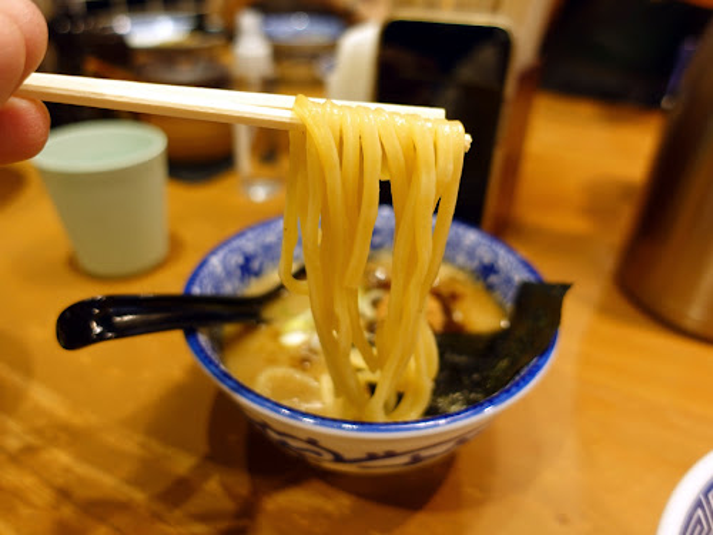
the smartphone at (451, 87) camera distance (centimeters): 45.2
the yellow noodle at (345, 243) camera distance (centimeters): 30.9
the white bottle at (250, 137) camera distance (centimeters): 58.7
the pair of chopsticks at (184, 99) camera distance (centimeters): 27.5
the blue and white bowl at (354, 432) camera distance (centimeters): 27.4
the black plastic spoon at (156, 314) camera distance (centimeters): 31.6
